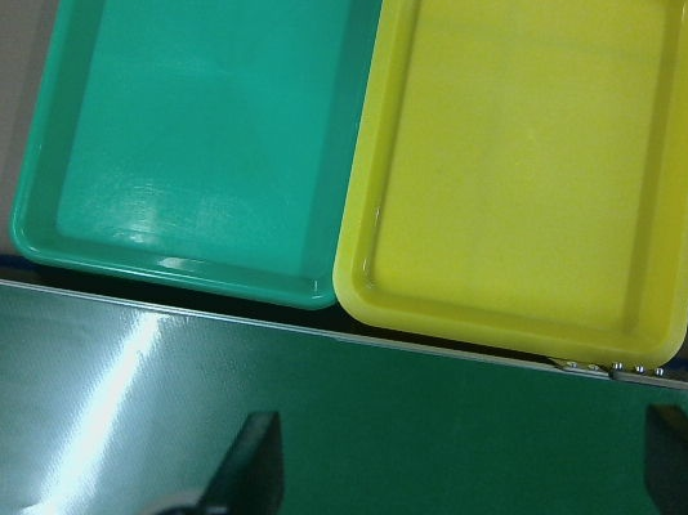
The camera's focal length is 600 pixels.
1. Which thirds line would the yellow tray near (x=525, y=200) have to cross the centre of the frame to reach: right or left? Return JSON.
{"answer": "left"}
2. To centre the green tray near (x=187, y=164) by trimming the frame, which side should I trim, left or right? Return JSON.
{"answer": "right"}
